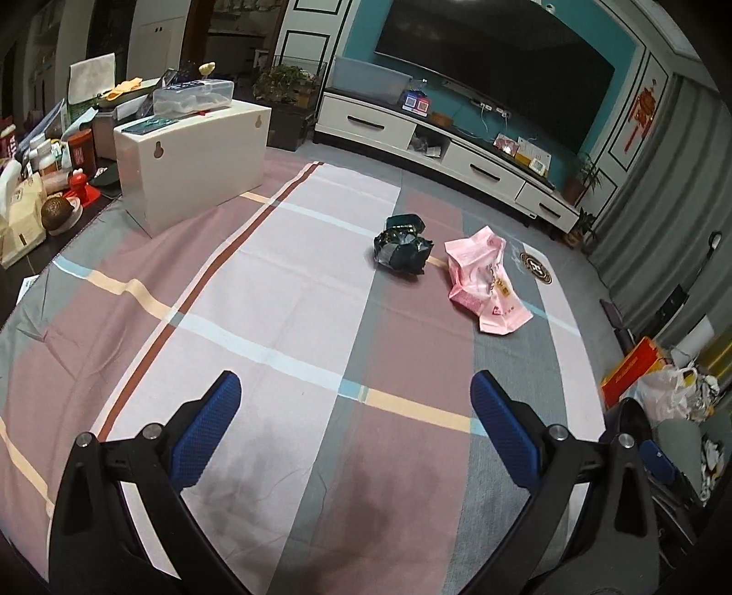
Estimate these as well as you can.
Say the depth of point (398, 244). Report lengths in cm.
28.8
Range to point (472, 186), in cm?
169.5
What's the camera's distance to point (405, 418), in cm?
20.8
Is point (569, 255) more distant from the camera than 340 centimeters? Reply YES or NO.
NO
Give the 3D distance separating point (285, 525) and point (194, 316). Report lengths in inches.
7.1
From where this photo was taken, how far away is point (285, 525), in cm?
13.2
